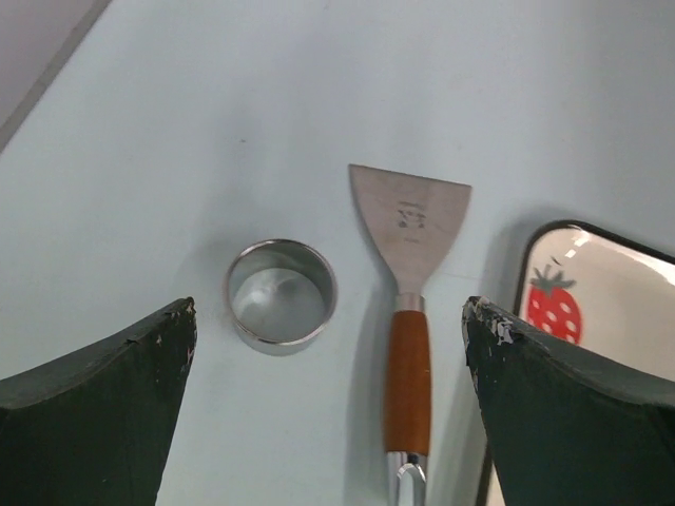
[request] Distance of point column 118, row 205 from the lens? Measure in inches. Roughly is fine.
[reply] ~11 inches.
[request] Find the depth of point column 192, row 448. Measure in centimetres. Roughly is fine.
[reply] ~23 centimetres.
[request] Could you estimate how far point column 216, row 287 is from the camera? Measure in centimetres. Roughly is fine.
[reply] ~27 centimetres.
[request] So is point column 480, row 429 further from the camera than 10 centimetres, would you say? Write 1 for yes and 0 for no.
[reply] 1
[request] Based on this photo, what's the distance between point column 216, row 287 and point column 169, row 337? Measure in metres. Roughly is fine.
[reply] ~0.15 metres.
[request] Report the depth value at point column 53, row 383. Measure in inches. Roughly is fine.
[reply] ~3 inches.
